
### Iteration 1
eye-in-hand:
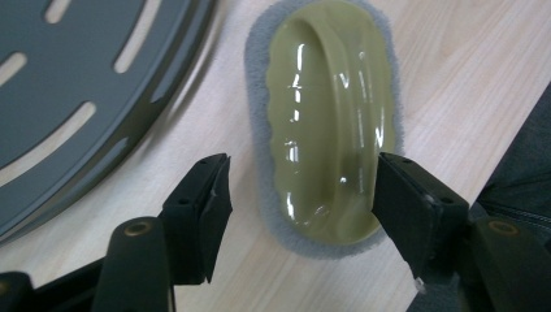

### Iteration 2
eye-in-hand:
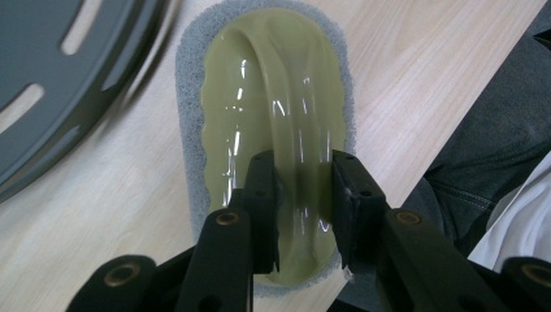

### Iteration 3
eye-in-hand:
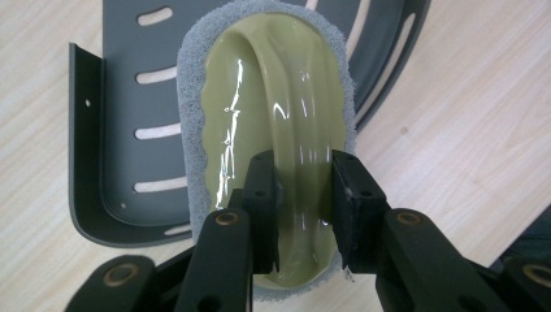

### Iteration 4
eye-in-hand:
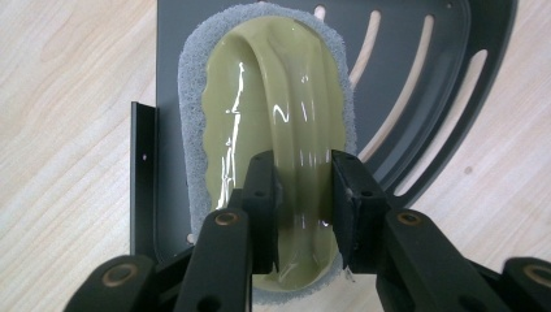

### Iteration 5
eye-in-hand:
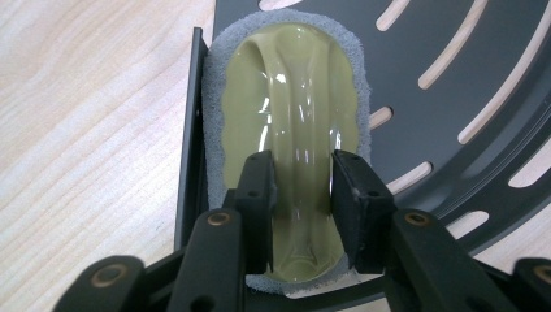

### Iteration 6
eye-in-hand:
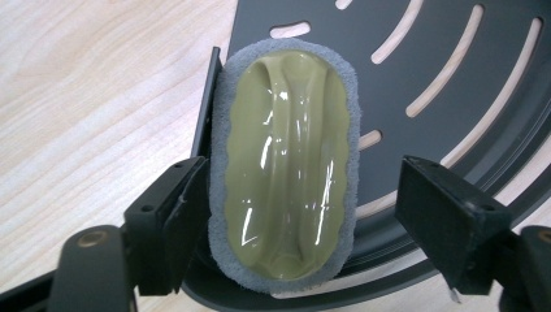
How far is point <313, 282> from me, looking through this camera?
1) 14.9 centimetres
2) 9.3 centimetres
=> 1)
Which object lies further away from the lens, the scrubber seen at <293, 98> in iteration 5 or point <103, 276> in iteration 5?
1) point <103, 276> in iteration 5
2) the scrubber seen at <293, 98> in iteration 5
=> 2)
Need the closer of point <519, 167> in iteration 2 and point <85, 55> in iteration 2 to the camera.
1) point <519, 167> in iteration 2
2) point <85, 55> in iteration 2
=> 2)
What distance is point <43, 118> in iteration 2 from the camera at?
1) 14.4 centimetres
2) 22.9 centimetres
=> 1)
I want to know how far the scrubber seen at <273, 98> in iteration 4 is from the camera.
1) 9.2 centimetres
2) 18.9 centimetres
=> 1)
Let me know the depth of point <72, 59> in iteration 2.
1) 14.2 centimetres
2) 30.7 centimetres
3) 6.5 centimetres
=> 1)
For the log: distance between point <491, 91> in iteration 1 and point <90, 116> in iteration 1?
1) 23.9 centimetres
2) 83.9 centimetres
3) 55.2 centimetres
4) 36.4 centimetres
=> 1)
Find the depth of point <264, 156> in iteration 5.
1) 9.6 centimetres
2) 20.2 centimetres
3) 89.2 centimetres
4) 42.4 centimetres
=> 1)
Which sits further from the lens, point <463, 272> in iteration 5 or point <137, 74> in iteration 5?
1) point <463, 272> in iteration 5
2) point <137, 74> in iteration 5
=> 2)
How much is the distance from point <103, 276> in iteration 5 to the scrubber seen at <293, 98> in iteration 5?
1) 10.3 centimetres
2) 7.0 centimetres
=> 2)
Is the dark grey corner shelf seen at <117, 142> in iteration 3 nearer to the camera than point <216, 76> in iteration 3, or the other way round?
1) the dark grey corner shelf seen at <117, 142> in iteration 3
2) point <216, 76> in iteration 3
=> 2)
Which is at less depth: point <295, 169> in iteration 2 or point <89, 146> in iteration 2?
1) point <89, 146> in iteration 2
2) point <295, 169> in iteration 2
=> 2)
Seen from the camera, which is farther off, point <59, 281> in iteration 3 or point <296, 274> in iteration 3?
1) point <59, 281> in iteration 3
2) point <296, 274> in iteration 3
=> 1)
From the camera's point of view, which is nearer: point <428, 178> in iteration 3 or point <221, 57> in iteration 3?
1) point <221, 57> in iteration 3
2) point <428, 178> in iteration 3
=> 1)
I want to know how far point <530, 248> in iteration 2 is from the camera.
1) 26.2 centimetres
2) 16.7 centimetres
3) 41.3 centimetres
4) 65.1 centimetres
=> 1)
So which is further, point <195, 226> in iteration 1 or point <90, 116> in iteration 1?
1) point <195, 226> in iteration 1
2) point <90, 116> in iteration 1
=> 2)
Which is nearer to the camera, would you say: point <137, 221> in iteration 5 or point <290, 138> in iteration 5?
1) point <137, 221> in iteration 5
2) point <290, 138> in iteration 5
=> 2)
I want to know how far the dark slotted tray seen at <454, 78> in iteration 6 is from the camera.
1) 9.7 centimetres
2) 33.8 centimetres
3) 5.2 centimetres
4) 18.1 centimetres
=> 4)
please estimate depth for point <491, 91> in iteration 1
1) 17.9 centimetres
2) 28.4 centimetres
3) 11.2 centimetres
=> 1)
